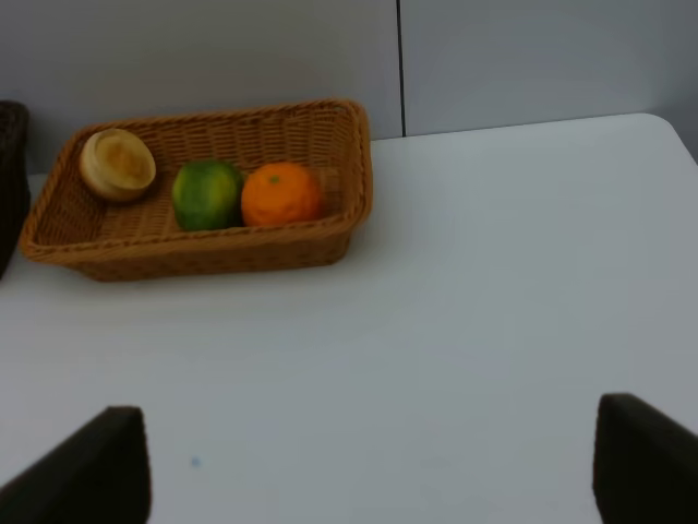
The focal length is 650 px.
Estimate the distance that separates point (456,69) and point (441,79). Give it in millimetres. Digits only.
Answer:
18
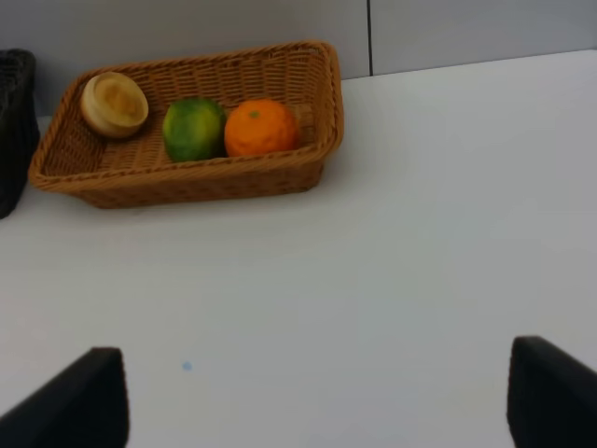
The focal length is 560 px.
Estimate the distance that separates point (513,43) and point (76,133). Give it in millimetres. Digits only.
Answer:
495
